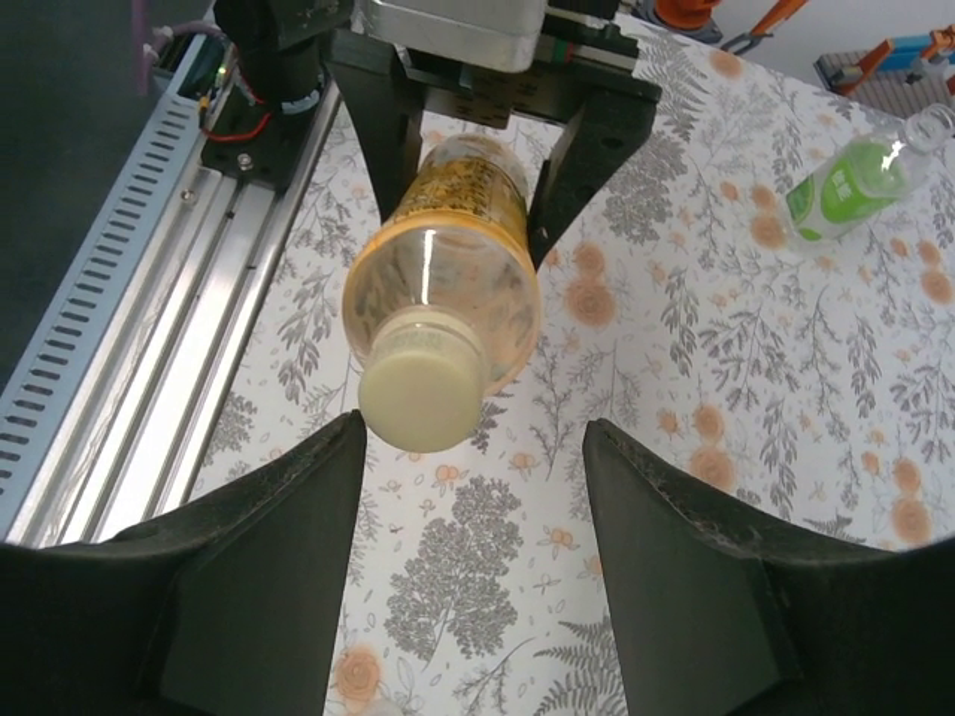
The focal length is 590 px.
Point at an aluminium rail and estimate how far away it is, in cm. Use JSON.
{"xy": [135, 343], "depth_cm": 41.0}
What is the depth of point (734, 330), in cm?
53.4
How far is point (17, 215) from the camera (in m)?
0.420
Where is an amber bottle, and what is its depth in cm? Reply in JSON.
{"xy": [448, 254], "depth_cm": 16.3}
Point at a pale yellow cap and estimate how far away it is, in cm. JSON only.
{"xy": [424, 393], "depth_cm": 13.6}
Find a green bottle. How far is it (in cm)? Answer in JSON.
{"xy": [840, 185], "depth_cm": 50.8}
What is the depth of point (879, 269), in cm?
60.4
